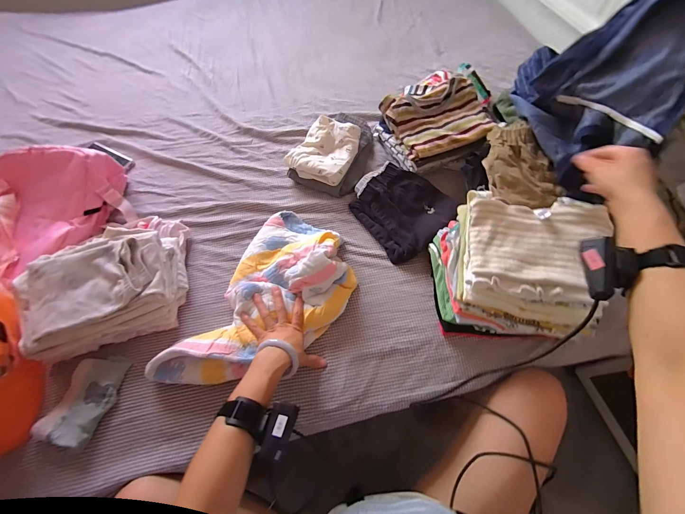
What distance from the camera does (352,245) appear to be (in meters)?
0.67

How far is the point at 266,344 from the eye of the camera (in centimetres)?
48.4

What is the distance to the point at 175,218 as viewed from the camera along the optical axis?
2.294 ft

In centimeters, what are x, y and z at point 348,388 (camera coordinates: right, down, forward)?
(1.2, 23.9, 53.8)

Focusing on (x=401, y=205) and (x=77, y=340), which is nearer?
(x=77, y=340)

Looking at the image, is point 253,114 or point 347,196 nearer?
point 347,196

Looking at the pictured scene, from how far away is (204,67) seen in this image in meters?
1.03

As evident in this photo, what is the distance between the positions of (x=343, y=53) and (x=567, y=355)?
1.12m

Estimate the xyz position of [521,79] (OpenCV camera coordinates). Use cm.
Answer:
(41.8, -41.4, 68.9)

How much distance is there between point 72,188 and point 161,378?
0.49 metres

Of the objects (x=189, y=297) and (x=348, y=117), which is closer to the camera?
(x=189, y=297)

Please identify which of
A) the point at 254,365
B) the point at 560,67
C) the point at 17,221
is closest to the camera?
the point at 254,365

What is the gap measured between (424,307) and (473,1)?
3.952 ft

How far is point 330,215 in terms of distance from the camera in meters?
0.72

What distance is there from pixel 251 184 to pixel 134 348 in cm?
44.8

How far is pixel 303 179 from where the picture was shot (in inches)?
29.19

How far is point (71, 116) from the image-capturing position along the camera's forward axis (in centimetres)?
90.3

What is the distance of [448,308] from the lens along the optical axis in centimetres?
55.6

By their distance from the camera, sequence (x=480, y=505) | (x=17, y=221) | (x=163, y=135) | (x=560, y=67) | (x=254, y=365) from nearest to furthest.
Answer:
(x=254, y=365)
(x=480, y=505)
(x=560, y=67)
(x=17, y=221)
(x=163, y=135)

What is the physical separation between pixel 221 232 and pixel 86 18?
1343 mm

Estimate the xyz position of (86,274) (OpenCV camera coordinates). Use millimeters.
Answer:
(-470, 32, 542)

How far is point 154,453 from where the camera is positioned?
1.644 feet

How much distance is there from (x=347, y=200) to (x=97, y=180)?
0.58 meters
